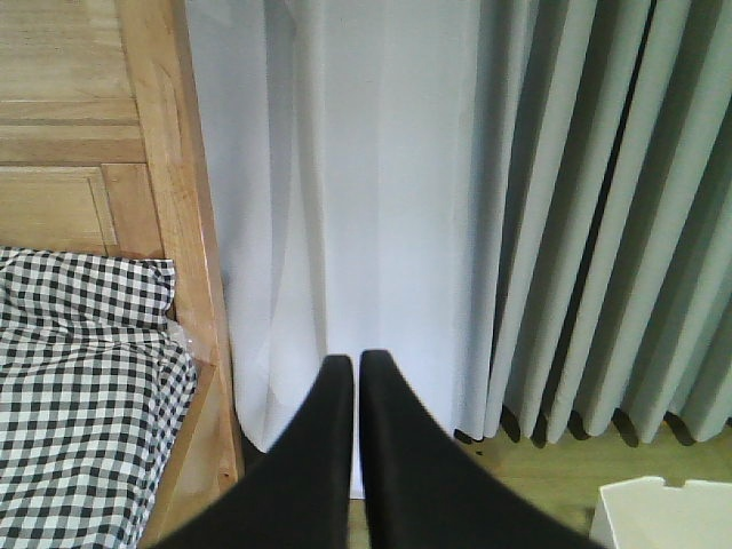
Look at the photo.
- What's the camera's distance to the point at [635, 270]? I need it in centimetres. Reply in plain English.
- The camera depth at the point at [635, 270] is 108.7 centimetres.
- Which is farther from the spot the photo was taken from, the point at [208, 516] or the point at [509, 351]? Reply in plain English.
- Looking at the point at [208, 516] and the point at [509, 351], the one further back is the point at [509, 351].
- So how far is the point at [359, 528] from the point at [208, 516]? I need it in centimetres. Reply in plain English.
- As the crow flies, the point at [359, 528] to the point at [208, 516] is 117.8 centimetres.
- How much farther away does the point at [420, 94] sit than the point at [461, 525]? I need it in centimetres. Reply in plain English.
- In this image, the point at [420, 94] is behind the point at [461, 525] by roughly 76.9 centimetres.
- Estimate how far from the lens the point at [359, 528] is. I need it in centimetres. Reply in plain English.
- From the lens, the point at [359, 528] is about 112.4 centimetres away.
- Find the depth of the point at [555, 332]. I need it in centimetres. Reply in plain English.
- The distance between the lens and the point at [555, 332] is 114.5 centimetres.
